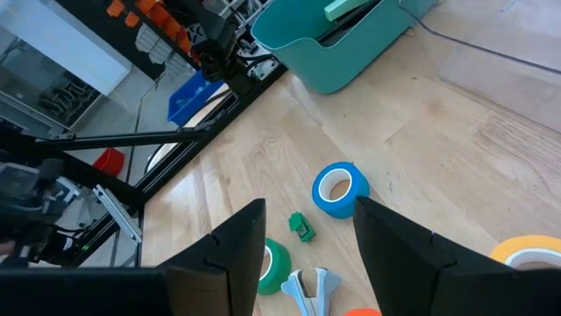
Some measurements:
In a camera frame with z pointing forward, is the z-offset from the yellow tape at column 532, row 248 to the blue tape roll at column 339, row 171 negative or positive?
positive
To move the yellow tape toward the frame edge it is already nearest, should the wrist yaw right or left?
left
Cutting the photo along a vertical line between the yellow tape and the blue tape roll at column 339, row 171, which half, right or left, would the yellow tape end up in?
right
If this photo were flipped upside down, would the yellow tape appear above the blue tape roll at column 339, row 171?
yes
If a fog effect that thickens with distance were added to this image, which of the blue tape roll at column 339, row 171 or the yellow tape would stay more clearly visible?
the yellow tape
Pushing a blind up over this picture from the bottom, which disappears first: the blue tape roll at column 339, row 171 or the yellow tape?
the yellow tape
